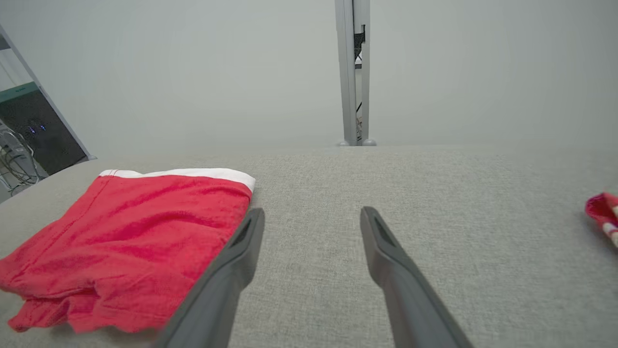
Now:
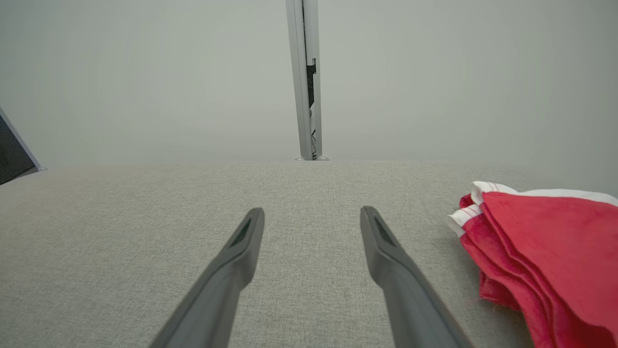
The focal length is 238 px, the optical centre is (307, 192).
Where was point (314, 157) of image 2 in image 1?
[359, 141]
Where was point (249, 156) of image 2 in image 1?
[288, 141]
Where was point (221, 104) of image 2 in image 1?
[259, 85]
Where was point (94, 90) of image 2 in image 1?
[133, 77]
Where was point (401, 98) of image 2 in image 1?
[470, 67]
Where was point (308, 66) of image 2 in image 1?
[355, 35]
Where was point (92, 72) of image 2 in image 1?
[131, 58]
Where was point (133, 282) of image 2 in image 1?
hidden
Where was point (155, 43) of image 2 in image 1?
[190, 22]
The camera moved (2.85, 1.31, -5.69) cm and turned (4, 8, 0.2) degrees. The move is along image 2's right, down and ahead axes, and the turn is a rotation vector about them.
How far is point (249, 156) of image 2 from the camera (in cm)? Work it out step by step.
Same point in image 1: (288, 141)
Lens distortion: small
Corrected for the turn = (288, 141) rotated by (-4, -8, -0.2) degrees = (254, 157)
Shift in x = 254 - 249 = 5 px, too small to triangulate
Depth by eye: about 75.4 cm
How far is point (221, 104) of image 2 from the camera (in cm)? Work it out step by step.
Same point in image 1: (259, 85)
Lens distortion: small
Corrected for the turn = (259, 85) rotated by (-4, -8, -0.2) degrees = (225, 101)
Shift in x = 225 - 221 = 4 px, too small to triangulate
Depth by eye: about 67.6 cm
